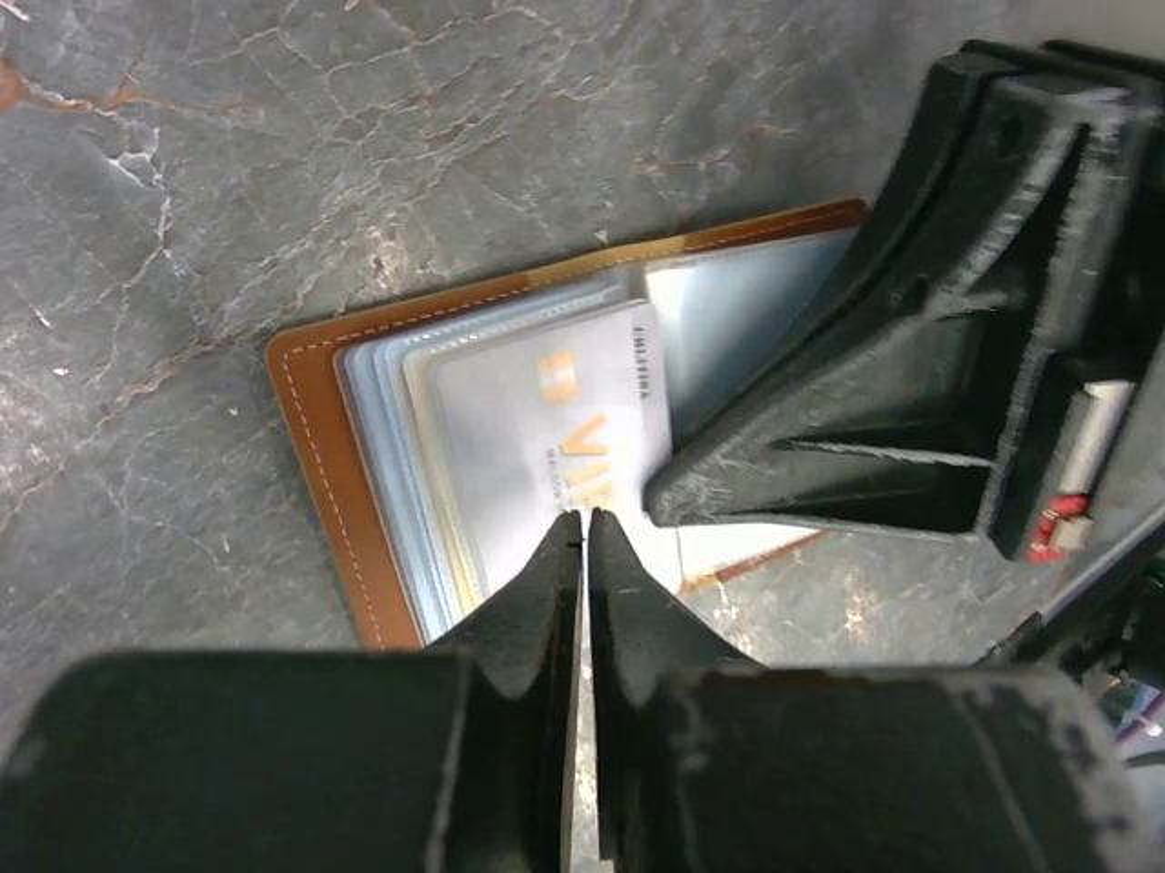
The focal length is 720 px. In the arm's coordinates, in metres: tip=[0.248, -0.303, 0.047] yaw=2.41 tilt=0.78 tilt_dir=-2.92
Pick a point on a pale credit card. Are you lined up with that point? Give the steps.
Pale credit card: pixel (552, 410)
Where the gripper would land, going straight down: (536, 501)
Offset right in the picture ~ 0.003 m
Offset up in the picture ~ 0.022 m
Picture right, in the arm's axes = (cos(yaw), sin(yaw)) = (cos(2.41), sin(2.41)) = (-0.744, 0.668)
Picture up, in the arm's axes = (-sin(yaw), cos(yaw)) = (-0.668, -0.744)
Move = offset right * picture right + offset up * picture up = 0.003 * (-0.744, 0.668) + 0.022 * (-0.668, -0.744) = (-0.017, -0.014) m
Target = tip + move = (0.248, -0.303) + (-0.017, -0.014) = (0.231, -0.317) m
Length of the move = sqrt((-0.017)**2 + (-0.014)**2) = 0.022 m
Lined up (within 0.02 m)? 0.022 >= 0.02, so no
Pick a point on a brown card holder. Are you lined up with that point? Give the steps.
Brown card holder: pixel (301, 353)
Where the gripper would land, going straight down: (536, 501)
Offset right in the picture ~ -0.048 m
Offset up in the picture ~ 0.038 m
Picture right, in the arm's axes = (cos(yaw), sin(yaw)) = (cos(2.41), sin(2.41)) = (-0.744, 0.668)
Picture up, in the arm's axes = (-sin(yaw), cos(yaw)) = (-0.668, -0.744)
Move = offset right * picture right + offset up * picture up = -0.048 * (-0.744, 0.668) + 0.038 * (-0.668, -0.744) = (0.010, -0.060) m
Target = tip + move = (0.248, -0.303) + (0.010, -0.060) = (0.258, -0.363) m
Length of the move = sqrt(0.010**2 + (-0.060)**2) = 0.061 m
Lined up (within 0.02 m)? 0.061 >= 0.02, so no
